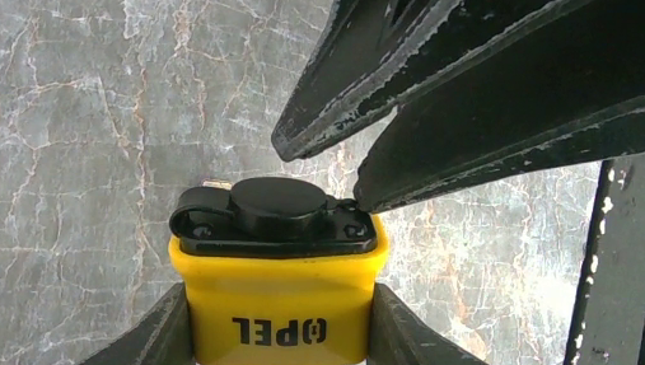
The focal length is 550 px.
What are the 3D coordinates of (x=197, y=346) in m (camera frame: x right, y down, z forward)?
(-0.030, 0.039, 0.126)

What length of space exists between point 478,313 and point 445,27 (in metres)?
0.21

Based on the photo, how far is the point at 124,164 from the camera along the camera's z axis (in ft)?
0.73

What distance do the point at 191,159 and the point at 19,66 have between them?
7.7 centimetres

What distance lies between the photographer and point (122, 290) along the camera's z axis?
0.21 metres

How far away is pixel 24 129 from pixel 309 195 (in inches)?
5.75

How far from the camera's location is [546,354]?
27.3cm

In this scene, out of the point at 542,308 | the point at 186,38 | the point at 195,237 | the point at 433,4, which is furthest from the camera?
the point at 542,308

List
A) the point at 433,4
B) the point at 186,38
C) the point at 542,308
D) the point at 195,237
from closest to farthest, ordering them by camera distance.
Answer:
the point at 433,4 → the point at 195,237 → the point at 186,38 → the point at 542,308

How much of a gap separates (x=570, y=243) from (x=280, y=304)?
21.6cm

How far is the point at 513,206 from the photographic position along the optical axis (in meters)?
0.28

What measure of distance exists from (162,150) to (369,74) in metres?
0.15

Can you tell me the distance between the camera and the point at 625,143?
9.6 cm

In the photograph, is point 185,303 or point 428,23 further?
point 185,303

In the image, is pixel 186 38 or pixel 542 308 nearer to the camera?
pixel 186 38

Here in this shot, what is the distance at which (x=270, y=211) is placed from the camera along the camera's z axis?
0.12 metres

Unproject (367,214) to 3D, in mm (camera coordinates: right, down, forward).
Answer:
(10, 8, 128)

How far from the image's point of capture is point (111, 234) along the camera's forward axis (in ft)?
0.71

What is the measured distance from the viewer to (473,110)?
11.0 centimetres

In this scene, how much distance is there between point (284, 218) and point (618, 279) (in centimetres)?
24.6

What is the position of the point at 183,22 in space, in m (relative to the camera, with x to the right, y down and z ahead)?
(-0.061, -0.070, 0.243)

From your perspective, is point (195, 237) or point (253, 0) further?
point (253, 0)

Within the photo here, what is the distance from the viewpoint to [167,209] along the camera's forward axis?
225mm
